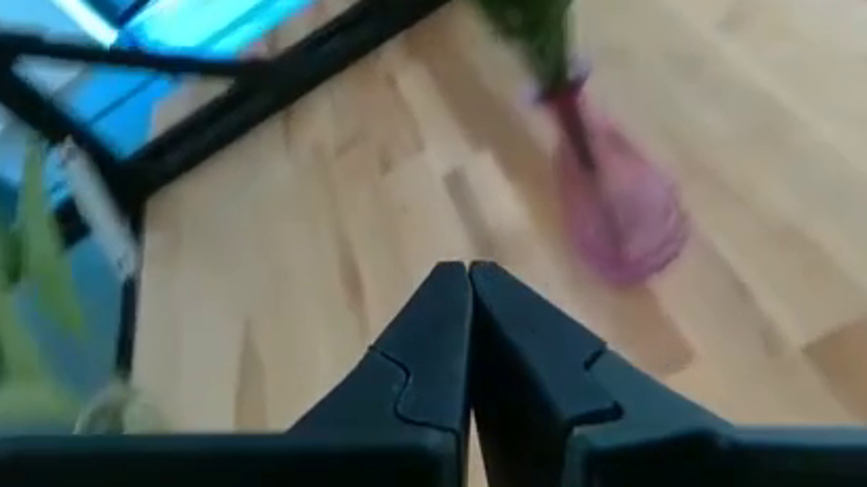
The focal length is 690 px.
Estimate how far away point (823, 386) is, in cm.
32.6
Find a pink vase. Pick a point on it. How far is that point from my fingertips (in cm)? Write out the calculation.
Where the fingertips would meet: pixel (474, 291), depth: about 10.9 cm
Pink vase: pixel (619, 195), depth: about 37.1 cm
Forward = object depth - fingertip depth = 37.1 - 10.9 = 26.2 cm
Right of the fingertips: about 10.4 cm
Down from the fingertips: about -0.7 cm
Distance = sqrt(forward^2 + right^2 + down^2) = sqrt(26.2^2 + 10.4^2 + (-0.7)^2) = 28.2 cm
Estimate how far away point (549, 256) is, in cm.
45.0
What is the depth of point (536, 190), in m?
0.490
